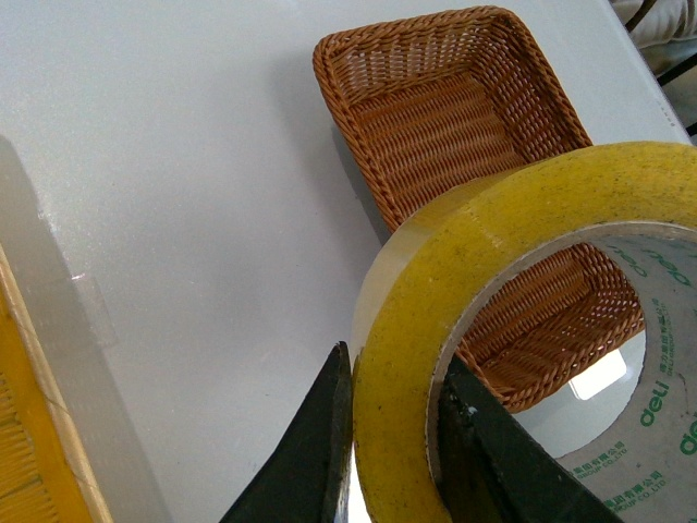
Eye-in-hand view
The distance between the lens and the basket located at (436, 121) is 0.465 m.
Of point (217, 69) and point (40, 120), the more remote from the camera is point (217, 69).
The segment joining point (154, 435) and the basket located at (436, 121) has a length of 0.395 m.
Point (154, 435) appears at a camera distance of 0.315 m.
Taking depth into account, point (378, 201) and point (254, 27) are 0.249 m apart.
